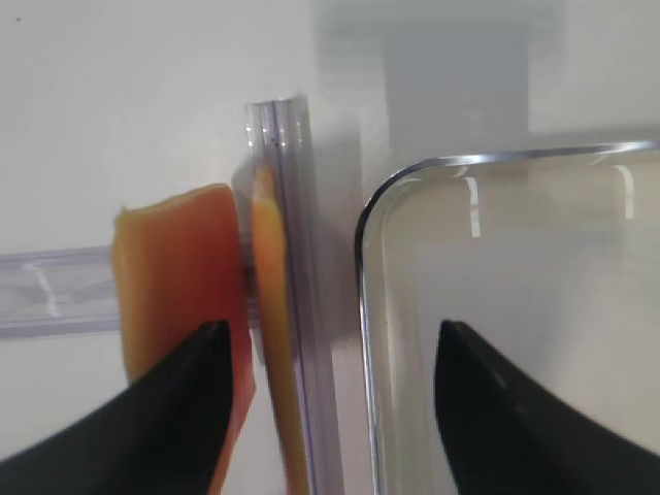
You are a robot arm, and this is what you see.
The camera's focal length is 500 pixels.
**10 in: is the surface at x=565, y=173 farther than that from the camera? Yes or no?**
No.

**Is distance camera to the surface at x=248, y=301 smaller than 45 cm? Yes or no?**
Yes.

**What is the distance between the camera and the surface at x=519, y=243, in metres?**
0.192 m from the camera.

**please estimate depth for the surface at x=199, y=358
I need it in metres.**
About 0.096 m.

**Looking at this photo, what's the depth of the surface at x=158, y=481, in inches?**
Maybe 2.9 in.

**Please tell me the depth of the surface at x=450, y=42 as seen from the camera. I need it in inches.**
It's 6.9 in away.

